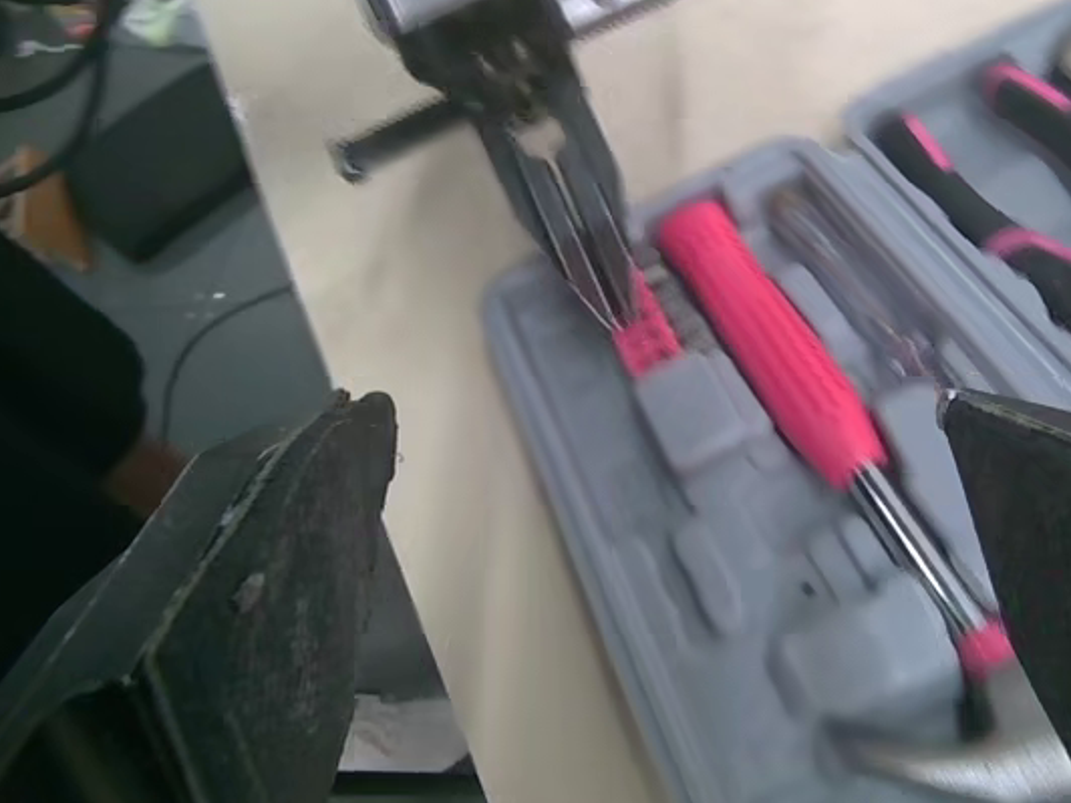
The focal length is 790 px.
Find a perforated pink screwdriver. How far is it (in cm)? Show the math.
Position in the image: (798, 379)
Opposite edges: (683, 208), (991, 670)
Size in the image = sqrt((991 - 683)^2 + (670 - 208)^2) = 555 px
Real size ≈ 15.1 cm
Distance from the camera = focal length * real size / size in the image = 790 * 15.1 / 555 = 21.5 cm
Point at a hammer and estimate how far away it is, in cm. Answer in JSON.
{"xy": [842, 453], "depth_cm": 19.6}
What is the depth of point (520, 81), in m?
0.209
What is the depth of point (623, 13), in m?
0.208
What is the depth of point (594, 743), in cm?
18.9
